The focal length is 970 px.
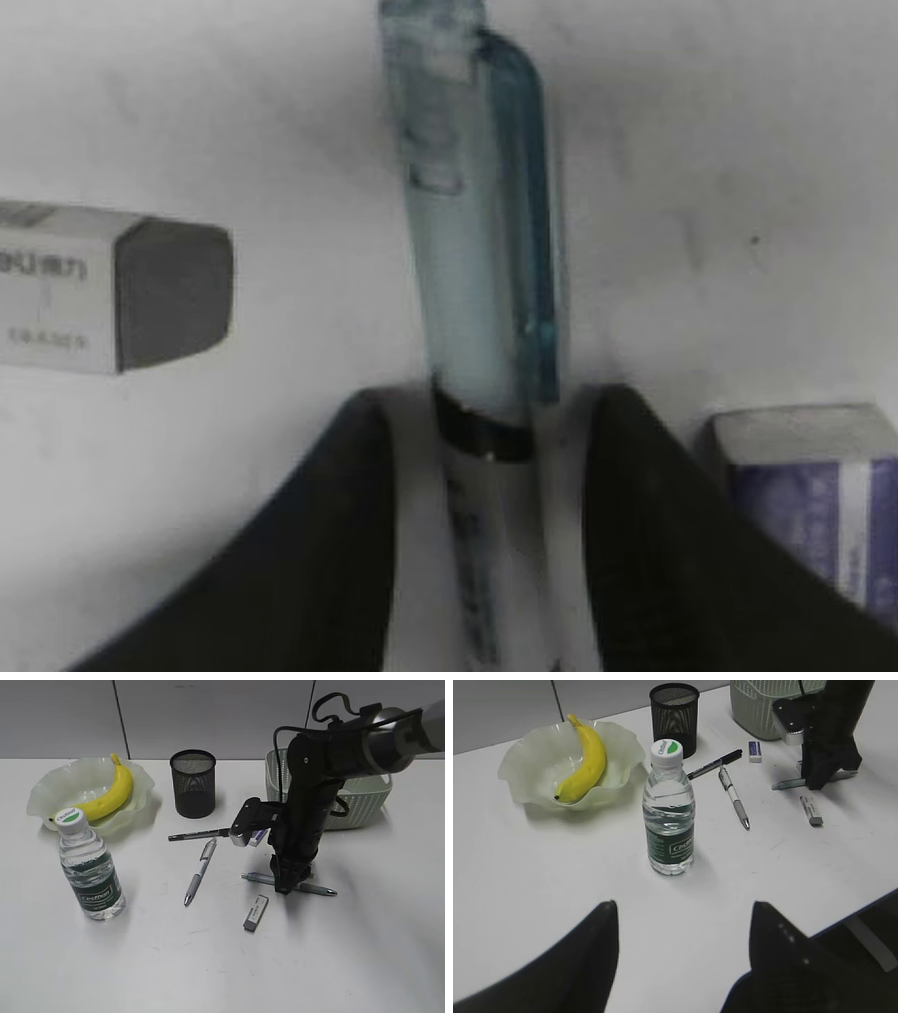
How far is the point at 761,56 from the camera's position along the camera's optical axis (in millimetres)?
98

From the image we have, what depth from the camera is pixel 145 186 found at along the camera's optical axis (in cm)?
10.9

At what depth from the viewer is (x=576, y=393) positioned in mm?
116

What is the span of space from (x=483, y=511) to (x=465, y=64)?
0.050m

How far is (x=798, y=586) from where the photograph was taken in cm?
7.9

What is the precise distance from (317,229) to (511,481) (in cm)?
3.6

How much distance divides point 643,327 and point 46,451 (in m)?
0.075

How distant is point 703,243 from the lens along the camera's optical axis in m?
0.107

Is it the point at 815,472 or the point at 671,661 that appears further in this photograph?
the point at 815,472

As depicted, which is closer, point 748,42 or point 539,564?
point 748,42

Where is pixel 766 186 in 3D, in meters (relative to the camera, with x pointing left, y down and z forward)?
(-0.035, -0.016, 0.103)

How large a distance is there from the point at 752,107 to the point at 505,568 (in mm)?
60

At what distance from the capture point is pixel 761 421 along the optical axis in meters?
0.113

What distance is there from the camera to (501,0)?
9.7 centimetres

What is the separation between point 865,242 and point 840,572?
38 millimetres

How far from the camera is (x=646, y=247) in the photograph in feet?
0.352

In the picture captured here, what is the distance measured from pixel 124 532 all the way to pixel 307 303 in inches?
1.63

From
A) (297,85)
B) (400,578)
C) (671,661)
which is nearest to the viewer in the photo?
(671,661)

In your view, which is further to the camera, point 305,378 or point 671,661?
point 305,378

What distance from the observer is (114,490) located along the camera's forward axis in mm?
127

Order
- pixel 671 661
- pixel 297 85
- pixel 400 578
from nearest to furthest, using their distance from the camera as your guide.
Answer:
1. pixel 671 661
2. pixel 297 85
3. pixel 400 578

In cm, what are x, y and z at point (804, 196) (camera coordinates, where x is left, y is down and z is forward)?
(-3.9, -1.5, 10.3)

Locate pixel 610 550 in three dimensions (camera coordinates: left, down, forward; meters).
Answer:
(-0.017, 0.022, 0.102)
